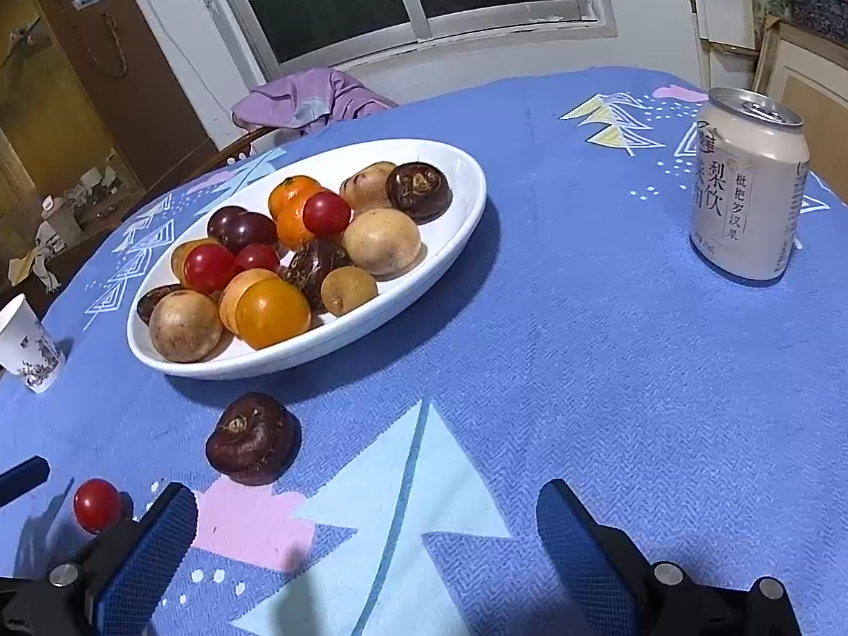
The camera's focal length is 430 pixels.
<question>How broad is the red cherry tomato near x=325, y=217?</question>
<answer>2.8 cm</answer>
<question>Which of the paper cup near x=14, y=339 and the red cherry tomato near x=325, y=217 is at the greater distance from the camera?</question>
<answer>the paper cup</answer>
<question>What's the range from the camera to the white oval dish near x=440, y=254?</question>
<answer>18.4 cm</answer>
